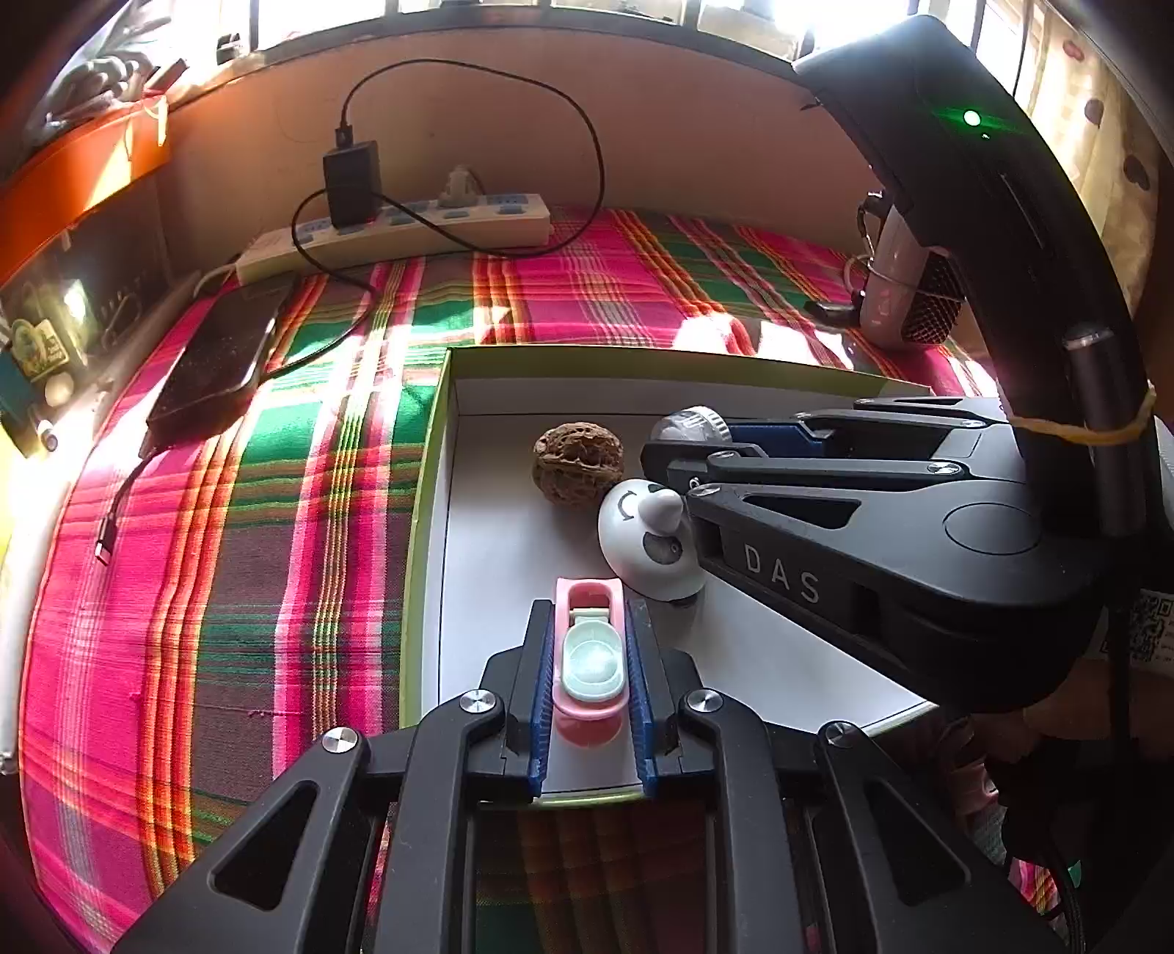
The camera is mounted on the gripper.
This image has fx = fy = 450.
Operator: In pixel coordinates with the origin at the top-left and y increasing downward, which has the larger y value: the black phone or the white round knob-topped toy?
Robot: the white round knob-topped toy
Operator: Measuring each object's horizontal distance from the right edge of the image, which is farther, the white power strip or the white round knob-topped toy?
Robot: the white power strip
Operator: If a cursor that belongs on the brown walnut sat on the black phone instead, which way would it be off, left or right?
Robot: left
Operator: If the white power strip and the brown walnut exchange spots in this image, where does the white power strip sit relative to the brown walnut, left or right?
Robot: right
Operator: Does the brown walnut fail to be nearer the camera than the black charger?
Robot: no
Operator: Which vertical rule-of-thirds line is the black phone nearer to: right or left?
Robot: left
